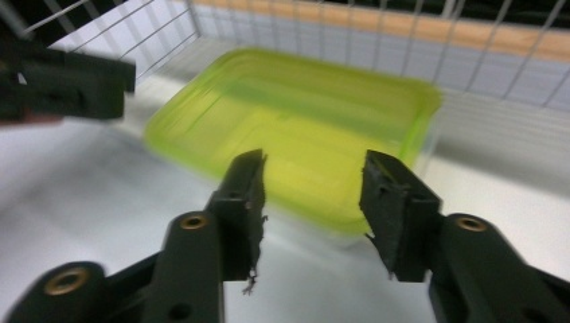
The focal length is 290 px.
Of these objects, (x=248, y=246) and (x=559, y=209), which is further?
(x=559, y=209)

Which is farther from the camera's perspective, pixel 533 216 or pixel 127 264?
pixel 127 264

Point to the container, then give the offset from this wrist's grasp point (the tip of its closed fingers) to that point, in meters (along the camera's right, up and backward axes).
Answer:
(303,127), offset (0.006, 0.036, -0.117)

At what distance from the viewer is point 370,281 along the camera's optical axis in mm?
166

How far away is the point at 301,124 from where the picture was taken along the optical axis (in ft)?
0.756

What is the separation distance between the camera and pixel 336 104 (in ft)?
0.784

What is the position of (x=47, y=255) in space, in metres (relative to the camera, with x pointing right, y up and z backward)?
(-0.166, -0.065, -0.204)

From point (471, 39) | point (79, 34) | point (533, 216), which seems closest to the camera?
point (533, 216)

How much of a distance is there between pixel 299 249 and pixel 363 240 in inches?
1.59

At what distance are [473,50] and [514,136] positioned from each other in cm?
10.7

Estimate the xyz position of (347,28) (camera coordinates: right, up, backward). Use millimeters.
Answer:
(71, 149, -324)

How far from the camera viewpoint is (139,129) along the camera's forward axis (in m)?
0.255

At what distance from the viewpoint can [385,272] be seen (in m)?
0.168

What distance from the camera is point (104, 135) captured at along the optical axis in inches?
10.99

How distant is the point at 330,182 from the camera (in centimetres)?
19.5

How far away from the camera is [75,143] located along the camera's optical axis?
0.277m

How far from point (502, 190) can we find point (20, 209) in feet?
1.145

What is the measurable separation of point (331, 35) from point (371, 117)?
0.142 meters
